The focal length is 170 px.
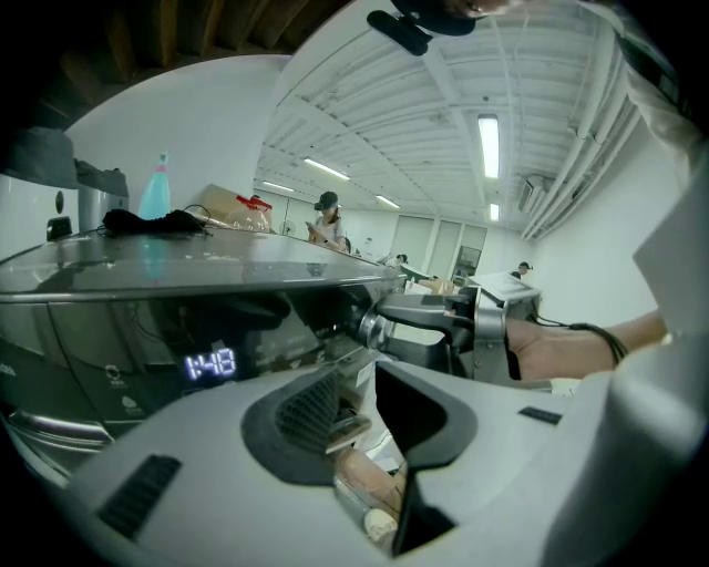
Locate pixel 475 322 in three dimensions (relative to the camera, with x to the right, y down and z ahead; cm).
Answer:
(10.4, 3.7, 12.6)

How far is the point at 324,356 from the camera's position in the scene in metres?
0.157

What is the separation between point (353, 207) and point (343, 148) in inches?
110.16

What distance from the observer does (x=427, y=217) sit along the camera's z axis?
5022 millimetres

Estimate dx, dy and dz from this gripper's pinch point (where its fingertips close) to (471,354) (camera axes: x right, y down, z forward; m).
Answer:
(0.093, 0.012, 0.013)

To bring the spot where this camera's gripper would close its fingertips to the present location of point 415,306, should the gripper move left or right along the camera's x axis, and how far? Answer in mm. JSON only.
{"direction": "right", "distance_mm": 54}

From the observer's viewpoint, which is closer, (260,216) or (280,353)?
(280,353)

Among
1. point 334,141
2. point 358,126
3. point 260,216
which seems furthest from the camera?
point 334,141

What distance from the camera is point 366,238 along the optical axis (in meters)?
5.593

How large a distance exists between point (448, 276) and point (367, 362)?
5575mm

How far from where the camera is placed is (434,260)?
5.142 m

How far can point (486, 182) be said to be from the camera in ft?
7.999

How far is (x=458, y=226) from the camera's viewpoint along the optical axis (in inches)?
188.00

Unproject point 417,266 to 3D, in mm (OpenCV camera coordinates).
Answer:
(1989, -479, 5262)

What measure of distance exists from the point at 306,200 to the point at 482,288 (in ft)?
21.256

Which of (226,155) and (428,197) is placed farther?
(428,197)

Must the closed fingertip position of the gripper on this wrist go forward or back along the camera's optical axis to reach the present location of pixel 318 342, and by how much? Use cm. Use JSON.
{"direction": "forward", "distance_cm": 3.8}

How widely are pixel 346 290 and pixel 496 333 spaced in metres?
0.142

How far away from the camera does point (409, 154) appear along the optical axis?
2500 millimetres

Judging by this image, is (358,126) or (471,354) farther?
(358,126)

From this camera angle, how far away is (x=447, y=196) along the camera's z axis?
3788mm

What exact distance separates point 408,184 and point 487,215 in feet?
7.934

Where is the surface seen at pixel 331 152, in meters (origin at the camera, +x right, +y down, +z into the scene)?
(-0.509, -2.695, 2.967)

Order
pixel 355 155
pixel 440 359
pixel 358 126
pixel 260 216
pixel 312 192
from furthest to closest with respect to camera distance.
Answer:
pixel 312 192 > pixel 355 155 > pixel 358 126 > pixel 260 216 > pixel 440 359

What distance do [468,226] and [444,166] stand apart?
9.579 ft

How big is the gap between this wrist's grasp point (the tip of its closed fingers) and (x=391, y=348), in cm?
11.7

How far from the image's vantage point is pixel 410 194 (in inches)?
173.35
